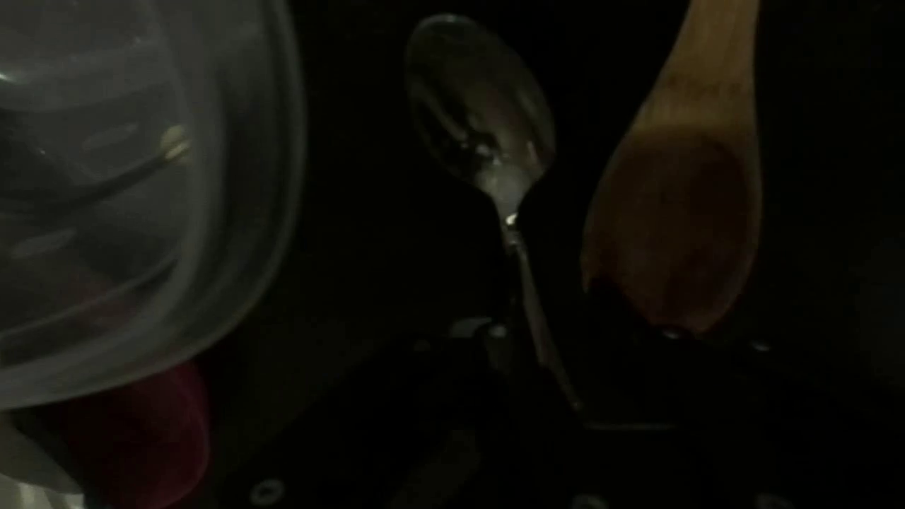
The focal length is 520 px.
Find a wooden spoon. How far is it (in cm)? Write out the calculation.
Position in the image: (672, 225)
Endpoints: (626, 134), (761, 181)
Apparent span = √((761 − 626)² + (181 − 134)²) = 143 px
True span ≈ 3.7 cm
Distance from the camera = focal length × true span ÷ apparent span = 520 × 3.7 ÷ 143 = 13.5 cm
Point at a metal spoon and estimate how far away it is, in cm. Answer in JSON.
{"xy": [481, 100], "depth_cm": 13.6}
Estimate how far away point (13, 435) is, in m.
0.195
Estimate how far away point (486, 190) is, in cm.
15.2
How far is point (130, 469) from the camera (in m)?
0.230
